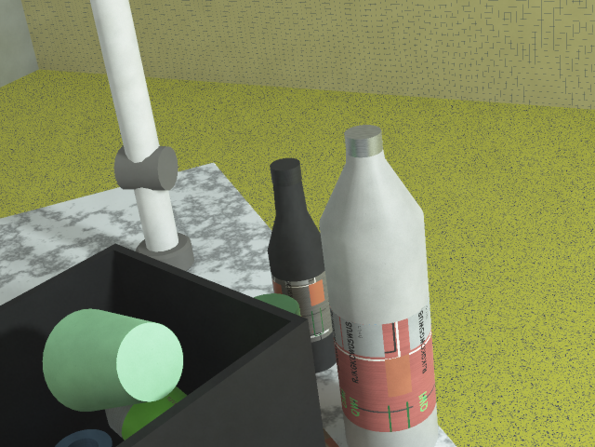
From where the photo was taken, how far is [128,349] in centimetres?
71.3

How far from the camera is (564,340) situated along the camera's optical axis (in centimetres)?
225.1

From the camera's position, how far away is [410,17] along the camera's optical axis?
371.7 cm

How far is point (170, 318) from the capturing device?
2.956 ft

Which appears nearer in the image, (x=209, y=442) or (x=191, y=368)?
(x=209, y=442)

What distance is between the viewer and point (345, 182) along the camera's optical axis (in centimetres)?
75.3

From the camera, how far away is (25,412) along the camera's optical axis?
886 mm

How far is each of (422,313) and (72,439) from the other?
0.366 m

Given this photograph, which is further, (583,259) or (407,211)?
(583,259)

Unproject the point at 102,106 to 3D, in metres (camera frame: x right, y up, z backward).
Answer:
(-0.892, 0.534, -4.252)

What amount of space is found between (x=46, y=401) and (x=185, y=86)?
357.5cm

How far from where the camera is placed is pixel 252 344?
821mm

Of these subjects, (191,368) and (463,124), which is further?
(463,124)

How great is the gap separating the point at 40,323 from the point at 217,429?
9.86 inches

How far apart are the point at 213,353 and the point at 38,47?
4.310 m

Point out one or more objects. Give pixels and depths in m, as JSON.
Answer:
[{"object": "bottle", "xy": [300, 259], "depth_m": 0.925}]

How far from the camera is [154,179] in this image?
114.2 centimetres

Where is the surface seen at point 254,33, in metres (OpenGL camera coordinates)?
(-0.192, 0.842, -4.133)
